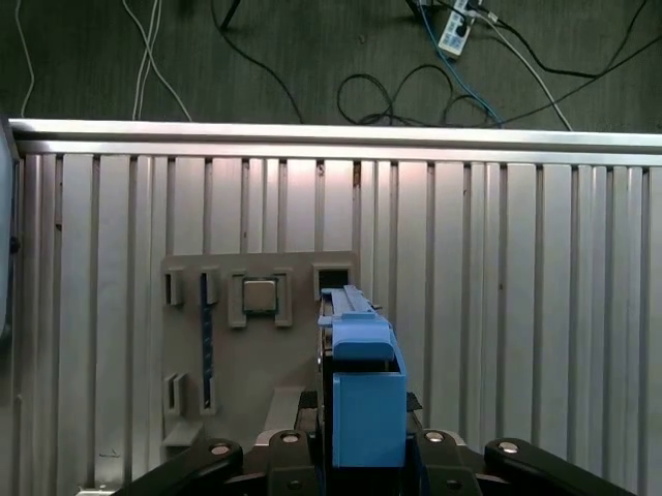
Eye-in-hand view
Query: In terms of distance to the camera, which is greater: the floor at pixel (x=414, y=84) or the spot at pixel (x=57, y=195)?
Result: floor at pixel (x=414, y=84)
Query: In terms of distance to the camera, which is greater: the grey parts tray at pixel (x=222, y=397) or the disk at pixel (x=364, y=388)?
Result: grey parts tray
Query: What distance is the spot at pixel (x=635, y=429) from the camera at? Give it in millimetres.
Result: 447
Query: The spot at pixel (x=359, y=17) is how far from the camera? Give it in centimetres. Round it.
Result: 128
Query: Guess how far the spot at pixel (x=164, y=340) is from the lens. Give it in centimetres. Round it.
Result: 43
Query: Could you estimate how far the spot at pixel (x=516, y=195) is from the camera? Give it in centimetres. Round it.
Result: 45
